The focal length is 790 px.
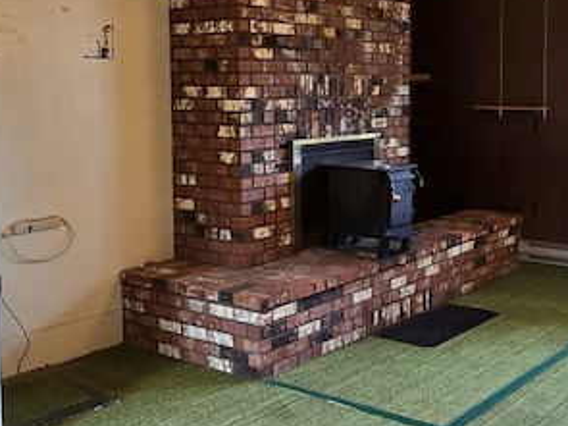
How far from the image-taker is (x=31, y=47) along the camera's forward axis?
172 inches

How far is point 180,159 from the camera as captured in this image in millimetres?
5072

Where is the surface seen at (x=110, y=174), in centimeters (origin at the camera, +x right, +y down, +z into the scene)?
(-99, -24, 481)

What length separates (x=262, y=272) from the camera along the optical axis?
468 cm

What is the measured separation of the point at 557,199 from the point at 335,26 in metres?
2.41

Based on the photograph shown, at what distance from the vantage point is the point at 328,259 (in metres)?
4.97

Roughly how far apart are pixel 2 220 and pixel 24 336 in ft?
2.08

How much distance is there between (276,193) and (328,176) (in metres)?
0.45

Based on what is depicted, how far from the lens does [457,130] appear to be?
22.5 feet

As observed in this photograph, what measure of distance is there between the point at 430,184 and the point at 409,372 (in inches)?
126

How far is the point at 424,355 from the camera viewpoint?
445cm

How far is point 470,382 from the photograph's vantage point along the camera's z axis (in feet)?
13.2

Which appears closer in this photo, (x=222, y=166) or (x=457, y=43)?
(x=222, y=166)

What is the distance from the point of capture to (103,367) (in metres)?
4.53

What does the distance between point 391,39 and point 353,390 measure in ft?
9.33

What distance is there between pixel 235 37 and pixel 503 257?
288 centimetres

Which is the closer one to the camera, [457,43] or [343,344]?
[343,344]

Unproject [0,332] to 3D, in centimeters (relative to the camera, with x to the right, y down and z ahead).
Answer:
(-144, 60, 442)

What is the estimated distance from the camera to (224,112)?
4.78 metres

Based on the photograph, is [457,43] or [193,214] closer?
[193,214]

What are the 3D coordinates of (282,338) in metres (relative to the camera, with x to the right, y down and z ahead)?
(0.00, 0.65, 4.26)
